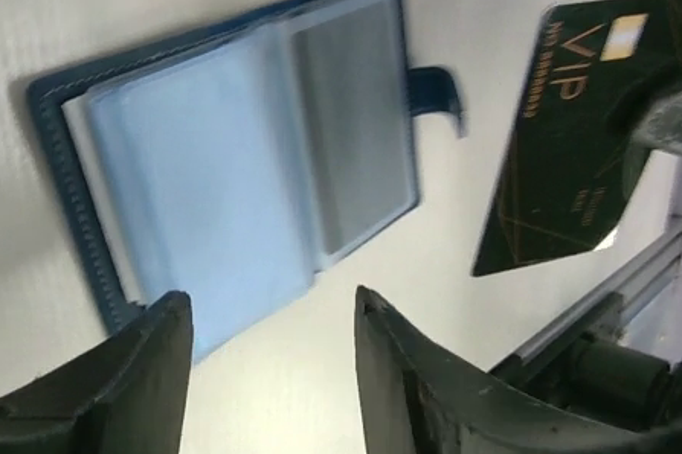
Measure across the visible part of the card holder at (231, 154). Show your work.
Physical span ≈ 10.3 cm
Edge pixels: (209, 26), (295, 299)
Apparent span = √((295 − 209)² + (299 − 26)²) = 286 px
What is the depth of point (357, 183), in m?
0.237
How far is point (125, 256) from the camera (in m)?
0.174
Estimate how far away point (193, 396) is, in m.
0.213
